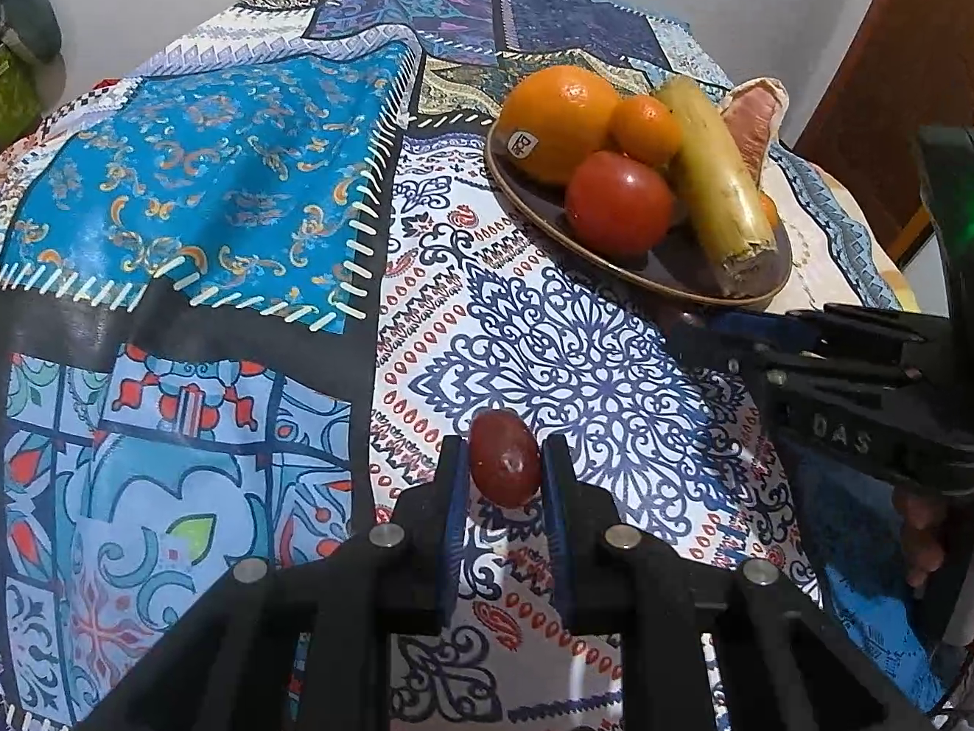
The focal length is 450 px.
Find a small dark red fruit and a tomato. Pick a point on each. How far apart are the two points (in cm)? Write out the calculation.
Small dark red fruit: pixel (504, 449), depth ≈ 11.5 cm
Tomato: pixel (618, 203), depth ≈ 17.9 cm
Gap across the image ≈ 9.6 cm
Depth gap = 17.9 - 11.5 = 6.4 cm
Distance = √(gap across the image² + depth gap²) = √(9.6² + 6.4²) = 11.5 cm
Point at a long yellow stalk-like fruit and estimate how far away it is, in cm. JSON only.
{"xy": [712, 183], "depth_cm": 17.8}
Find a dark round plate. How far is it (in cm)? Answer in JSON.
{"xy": [675, 270], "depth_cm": 21.5}
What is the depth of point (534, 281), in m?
0.20
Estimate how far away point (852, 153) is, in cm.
150.0
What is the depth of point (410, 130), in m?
0.25
